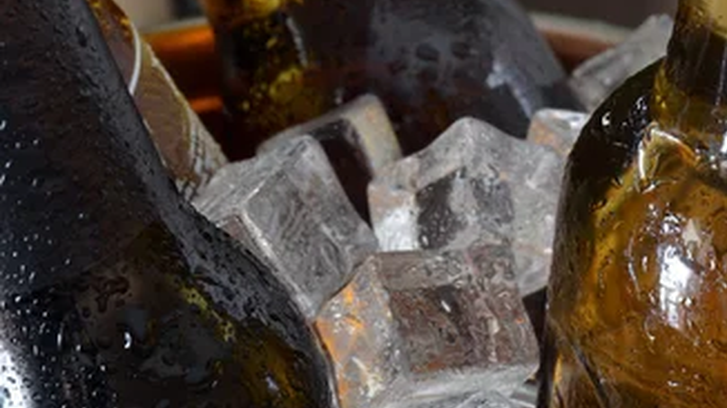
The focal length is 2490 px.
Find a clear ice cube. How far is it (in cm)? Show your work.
Location: (424, 331)
Edges: (331, 360), (522, 304)
Span in pixels = sqrt((522 - 331)**2 + (360 - 304)**2) = 199 px
True span ~ 3.5 cm
Depth = focal length * true span / span in pixels = 2490 * 3.5 / 199 = 43.8 cm
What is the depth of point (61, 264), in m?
0.398
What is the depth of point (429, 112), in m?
0.514
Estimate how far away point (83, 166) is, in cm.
39.7
